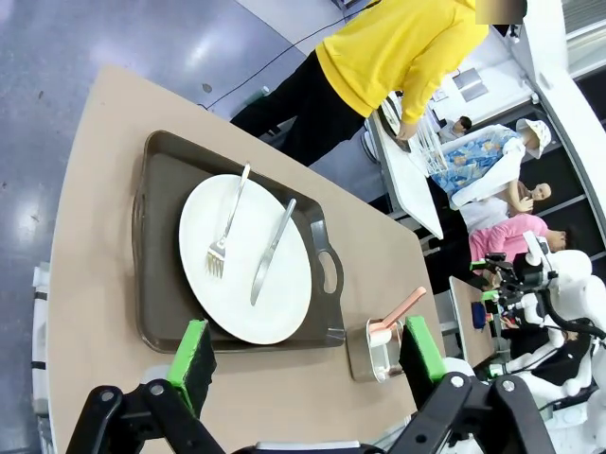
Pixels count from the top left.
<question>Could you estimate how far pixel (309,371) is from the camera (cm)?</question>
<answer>53.0 cm.</answer>
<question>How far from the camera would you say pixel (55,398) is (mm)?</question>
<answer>235 mm.</answer>
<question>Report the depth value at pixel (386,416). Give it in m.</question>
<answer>0.662 m.</answer>
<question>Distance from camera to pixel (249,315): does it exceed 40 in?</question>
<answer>No.</answer>
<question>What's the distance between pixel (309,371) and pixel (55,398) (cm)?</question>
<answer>38.8 cm.</answer>
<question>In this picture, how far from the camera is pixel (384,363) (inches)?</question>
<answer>28.6 in.</answer>
